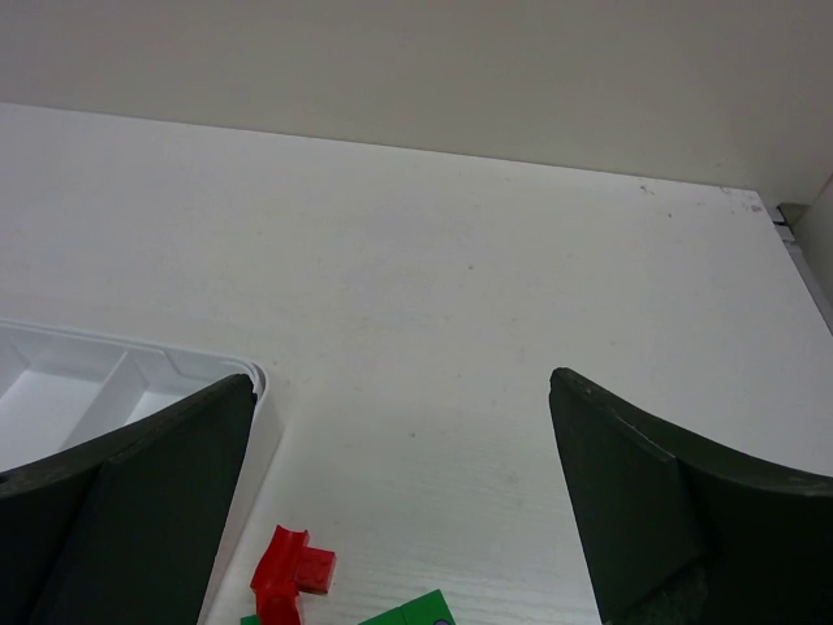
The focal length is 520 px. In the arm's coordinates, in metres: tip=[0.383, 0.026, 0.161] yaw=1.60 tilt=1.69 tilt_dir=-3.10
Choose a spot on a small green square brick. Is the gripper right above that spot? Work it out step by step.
Small green square brick: at (432, 602)
Where the gripper would land: (398, 571)
Offset right in the picture ≈ 0.015 m
Offset up in the picture ≈ -0.019 m
Picture right, in the arm's axes = (cos(yaw), sin(yaw)) = (cos(1.60), sin(1.60)) = (-0.029, 1.000)
Picture up, in the arm's axes = (-sin(yaw), cos(yaw)) = (-1.000, -0.029)
Move = offset right × picture right + offset up × picture up = 0.015 × (-0.029, 1.000) + (-0.019) × (-1.000, -0.029) = (0.019, 0.016) m
New position = tip + move = (0.383, 0.026) + (0.019, 0.016) = (0.402, 0.042) m
Distance to move = √(0.019² + 0.016²) = 0.025 m
Lined up (within 0.02 m)? 0.025 ≥ 0.02, so no
